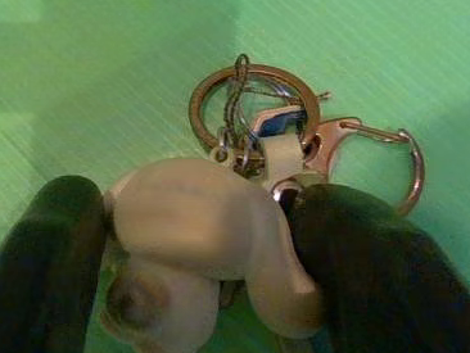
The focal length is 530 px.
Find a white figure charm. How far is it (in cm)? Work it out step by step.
Location: (194, 226)
Opposite edges: (115, 276), (289, 235)
Span in pixels = √((289 - 115)² + (276 - 235)²) = 179 px
Actual span ≈ 3.2 cm
Distance = focal length × actual span / span in pixels = 530 × 3.2 / 179 = 9.5 cm
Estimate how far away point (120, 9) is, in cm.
12.8
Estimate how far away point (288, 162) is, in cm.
10.7
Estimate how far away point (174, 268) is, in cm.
9.3
